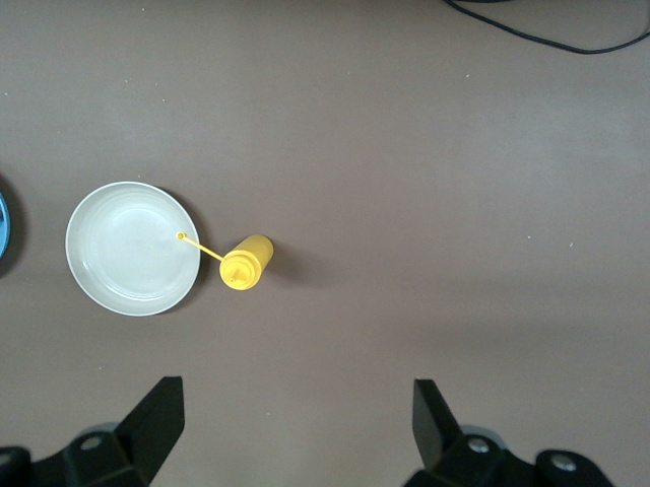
Tell me the distance from the viewpoint to the spot at pixel (633, 263). Report lengths in centimetres. Format: JSON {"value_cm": 57.2}
How much distance separates the camera from the spot at pixel (201, 435), in centimetres? Format: JSON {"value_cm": 62.7}
i need the depth for the spot at pixel (259, 307)
Report lengths in centimetres. Format: JSON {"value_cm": 59.3}
Estimate how far from the lens the spot at pixel (464, 133) is. Report lengths in centimetres. Format: JSON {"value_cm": 55.2}
What's the camera's distance to the spot at pixel (126, 349), in centimetres? Format: JSON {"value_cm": 60.8}
I need the actual distance from the spot at pixel (464, 133) to the spot at pixel (633, 263), not the on-screen one. Report lengths in centimetres. Format: JSON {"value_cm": 31.7}
what is distance between the spot at pixel (126, 349) and the spot at pixel (224, 189)
Report lengths in centimetres. Format: JSON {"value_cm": 29.7}
